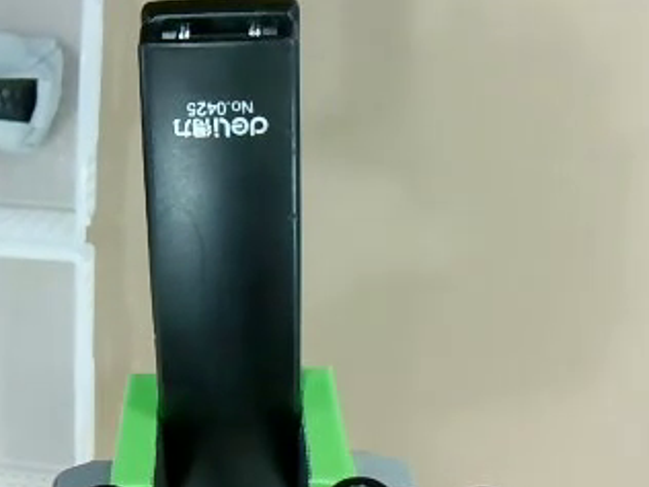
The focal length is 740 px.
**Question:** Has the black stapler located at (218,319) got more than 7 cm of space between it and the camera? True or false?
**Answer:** true

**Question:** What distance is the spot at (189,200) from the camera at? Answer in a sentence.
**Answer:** The range from the camera to the spot at (189,200) is 11.5 cm.

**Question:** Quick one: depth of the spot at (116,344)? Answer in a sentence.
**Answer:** Seen from the camera, the spot at (116,344) lies at a depth of 53.1 cm.

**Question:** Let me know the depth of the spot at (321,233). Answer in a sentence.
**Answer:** The depth at the spot at (321,233) is 52.5 cm.

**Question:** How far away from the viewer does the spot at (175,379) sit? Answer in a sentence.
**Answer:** The z-distance from the camera to the spot at (175,379) is 12.4 cm.

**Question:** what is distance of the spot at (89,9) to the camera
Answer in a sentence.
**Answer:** The distance between the camera and the spot at (89,9) comes out to 41.0 cm.

